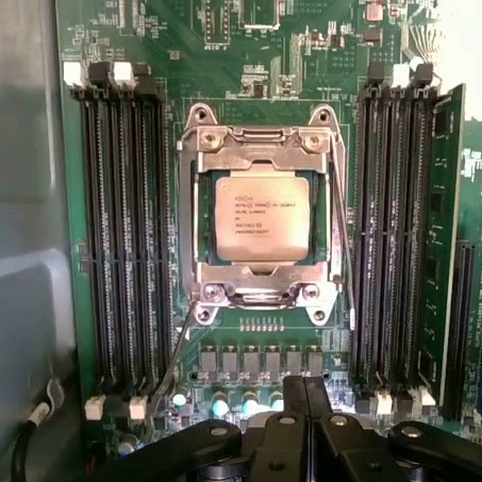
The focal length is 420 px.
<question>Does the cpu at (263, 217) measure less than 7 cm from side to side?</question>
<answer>Yes.</answer>
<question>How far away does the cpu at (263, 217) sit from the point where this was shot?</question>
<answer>Approx. 19.1 cm.</answer>
